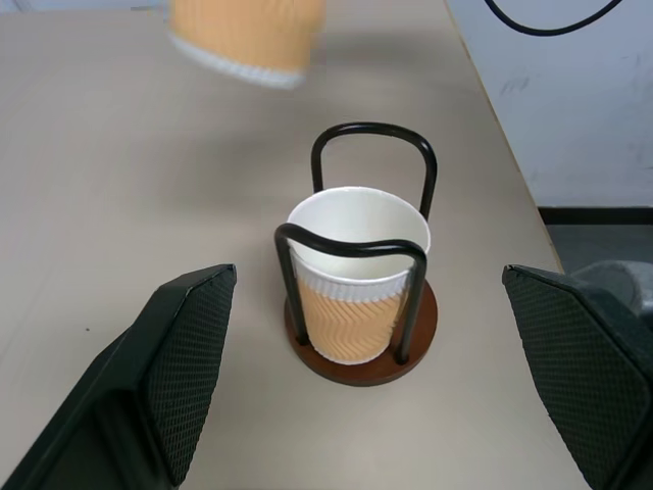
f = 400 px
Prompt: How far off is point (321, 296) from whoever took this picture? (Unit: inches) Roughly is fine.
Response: 8 inches

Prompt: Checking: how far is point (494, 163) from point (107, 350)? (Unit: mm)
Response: 370 millimeters

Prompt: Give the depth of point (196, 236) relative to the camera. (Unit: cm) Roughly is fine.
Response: 33 centimeters

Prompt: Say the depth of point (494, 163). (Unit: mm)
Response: 368 millimeters

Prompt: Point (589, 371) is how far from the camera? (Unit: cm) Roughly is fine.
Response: 7 centimeters

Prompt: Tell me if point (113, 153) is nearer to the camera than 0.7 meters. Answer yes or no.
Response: yes

